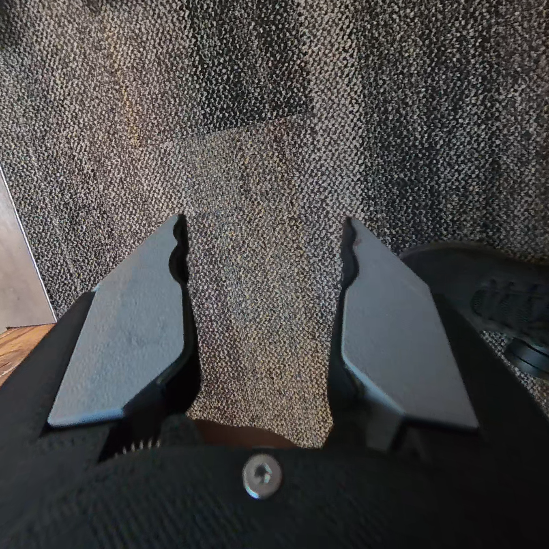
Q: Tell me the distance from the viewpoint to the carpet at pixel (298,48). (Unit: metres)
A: 0.370 m.
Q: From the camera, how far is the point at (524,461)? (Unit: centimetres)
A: 5.9 cm.
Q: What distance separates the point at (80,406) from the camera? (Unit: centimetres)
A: 6.4 cm.
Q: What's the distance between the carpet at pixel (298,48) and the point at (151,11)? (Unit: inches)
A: 7.4 in.
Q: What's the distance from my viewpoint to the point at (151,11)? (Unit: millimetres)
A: 372 mm.
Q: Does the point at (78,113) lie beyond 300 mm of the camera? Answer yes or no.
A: Yes.
